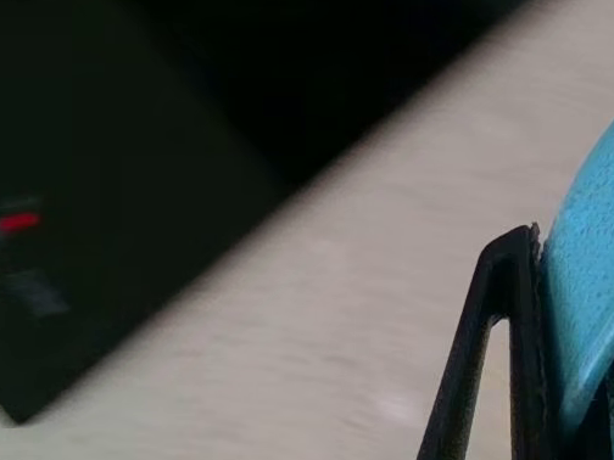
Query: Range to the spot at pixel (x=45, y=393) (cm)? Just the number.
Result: 34
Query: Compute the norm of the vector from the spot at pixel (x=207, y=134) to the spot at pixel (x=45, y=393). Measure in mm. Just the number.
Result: 125
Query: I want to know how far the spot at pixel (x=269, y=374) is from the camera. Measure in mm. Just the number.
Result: 342
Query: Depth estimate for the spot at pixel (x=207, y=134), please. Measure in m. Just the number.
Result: 0.35
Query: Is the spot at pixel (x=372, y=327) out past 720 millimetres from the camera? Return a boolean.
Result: False
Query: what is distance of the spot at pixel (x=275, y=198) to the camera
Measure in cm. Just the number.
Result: 35
